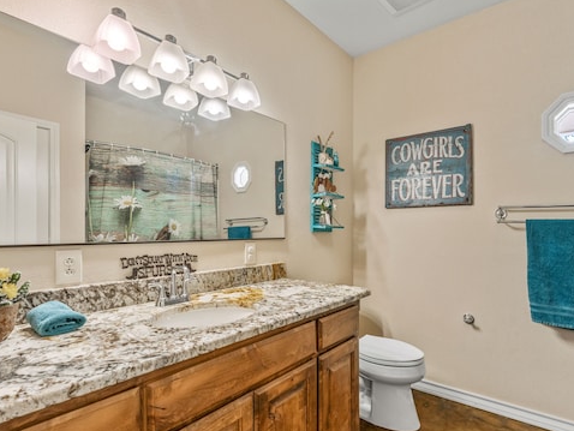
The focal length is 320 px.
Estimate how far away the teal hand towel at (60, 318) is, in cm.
87.5
